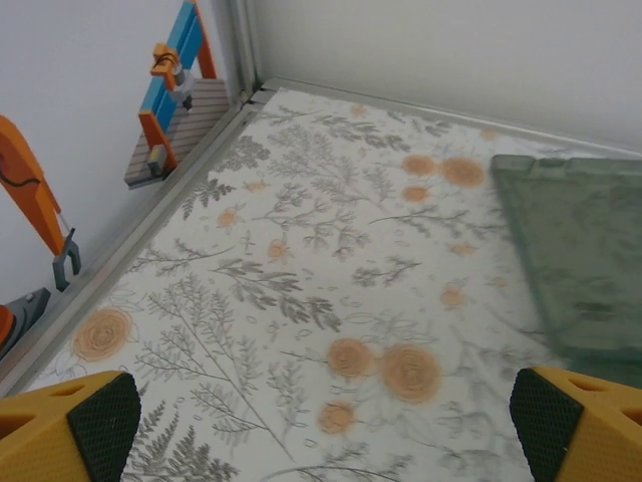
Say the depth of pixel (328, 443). Pixel (328, 443) appears at a camera distance of 23.5 centimetres.
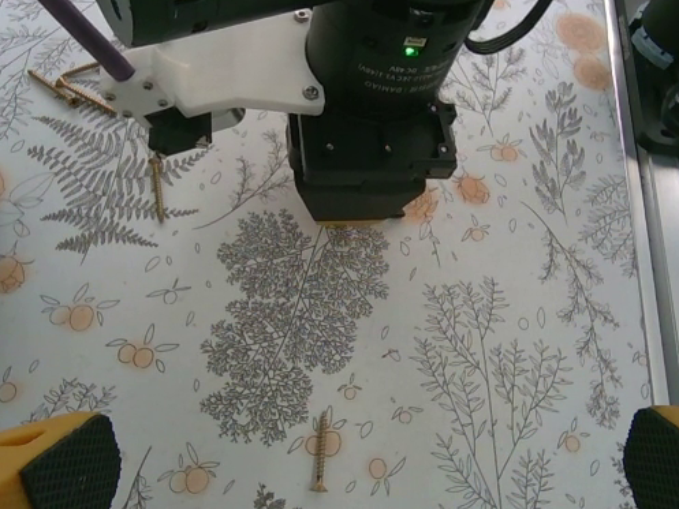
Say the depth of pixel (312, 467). Pixel (312, 467) appears at a camera distance of 24.5 centimetres.
